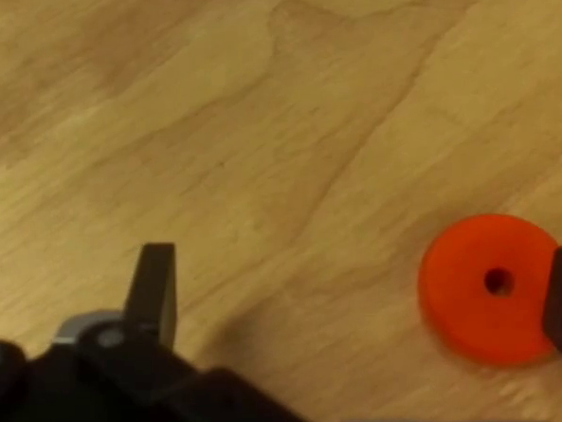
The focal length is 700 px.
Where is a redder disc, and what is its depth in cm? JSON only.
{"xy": [485, 264], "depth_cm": 17.1}
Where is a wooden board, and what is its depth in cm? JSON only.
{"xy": [60, 53], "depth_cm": 21.9}
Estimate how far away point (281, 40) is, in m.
0.213
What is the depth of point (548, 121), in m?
0.193
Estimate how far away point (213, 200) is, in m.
0.194
